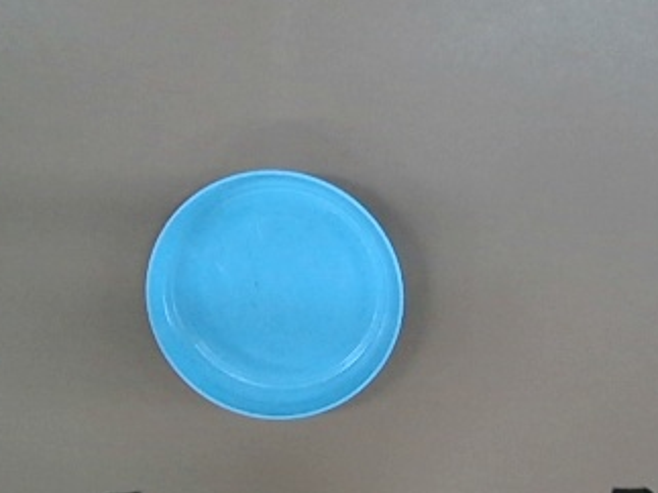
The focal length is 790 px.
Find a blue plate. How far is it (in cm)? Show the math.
Pixel: (273, 294)
Opposite edges: (145, 295), (404, 295)
Size in pixels = 404 - 145 = 259 px
Actual size ≈ 19.9 cm
Distance = focal length × actual size / size in pixels = 790 × 19.9 / 259 = 60.7 cm
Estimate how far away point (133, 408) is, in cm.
64.8
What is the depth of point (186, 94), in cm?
60.5
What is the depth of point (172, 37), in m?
0.60
